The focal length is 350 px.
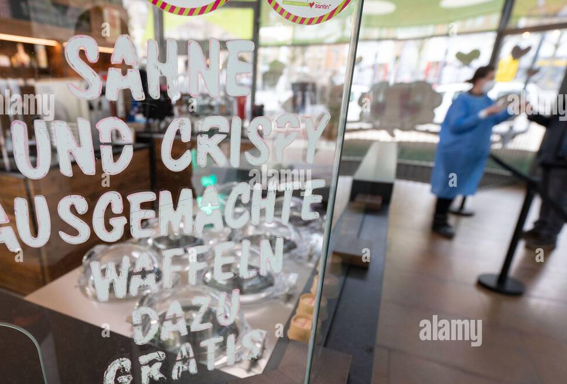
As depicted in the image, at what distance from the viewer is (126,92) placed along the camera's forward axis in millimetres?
737

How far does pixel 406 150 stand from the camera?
6.30m

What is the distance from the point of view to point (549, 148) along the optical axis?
311cm

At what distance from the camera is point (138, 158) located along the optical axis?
0.79 m

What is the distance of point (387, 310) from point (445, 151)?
5.99 feet

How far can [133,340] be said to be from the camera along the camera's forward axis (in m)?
0.96

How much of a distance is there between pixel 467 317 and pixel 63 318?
2.36 metres

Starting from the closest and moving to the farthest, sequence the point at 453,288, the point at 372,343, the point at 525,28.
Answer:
the point at 372,343, the point at 453,288, the point at 525,28

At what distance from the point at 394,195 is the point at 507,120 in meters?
2.25

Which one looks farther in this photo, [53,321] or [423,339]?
[423,339]

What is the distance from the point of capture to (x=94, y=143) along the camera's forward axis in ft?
2.44

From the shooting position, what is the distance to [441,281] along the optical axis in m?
2.76

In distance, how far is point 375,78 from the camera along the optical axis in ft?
12.5

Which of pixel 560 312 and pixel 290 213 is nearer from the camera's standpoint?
pixel 290 213

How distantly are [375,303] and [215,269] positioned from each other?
96cm

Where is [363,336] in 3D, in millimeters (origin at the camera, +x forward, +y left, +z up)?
(1339, -313, -566)

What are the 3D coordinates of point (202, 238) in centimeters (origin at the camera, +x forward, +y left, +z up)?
(128, 30, -17)

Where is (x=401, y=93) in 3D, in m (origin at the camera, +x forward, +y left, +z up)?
(5.59, -1.86, 1.54)

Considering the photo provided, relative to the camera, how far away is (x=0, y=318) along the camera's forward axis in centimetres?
100

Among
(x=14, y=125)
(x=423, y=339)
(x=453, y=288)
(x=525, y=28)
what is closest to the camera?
(x=14, y=125)

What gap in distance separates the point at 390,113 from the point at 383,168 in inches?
77.1

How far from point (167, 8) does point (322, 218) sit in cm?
145

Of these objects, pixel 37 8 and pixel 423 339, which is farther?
pixel 423 339
